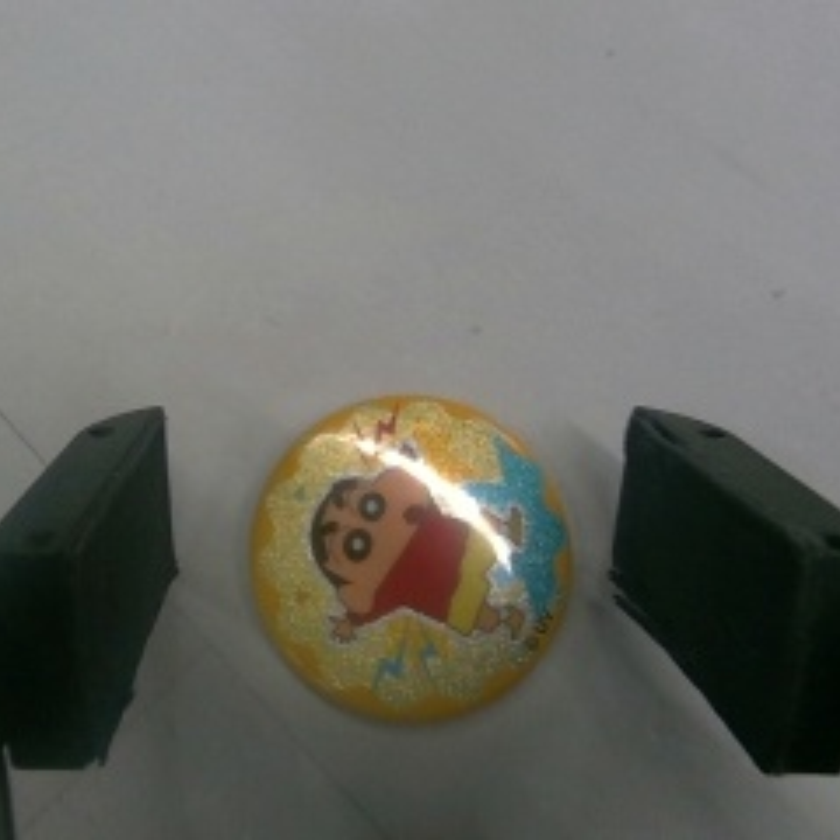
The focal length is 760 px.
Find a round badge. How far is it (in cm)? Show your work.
Position in the image: (407, 533)
Endpoints: (411, 397), (411, 719)
Size in pixels = 719 - 397 = 322 px
True size ≈ 4.3 cm
Depth = focal length * true size / size in pixels = 760 * 4.3 / 322 = 10.1 cm
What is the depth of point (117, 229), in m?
0.123
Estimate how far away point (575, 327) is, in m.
0.115
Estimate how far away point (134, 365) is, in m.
0.117
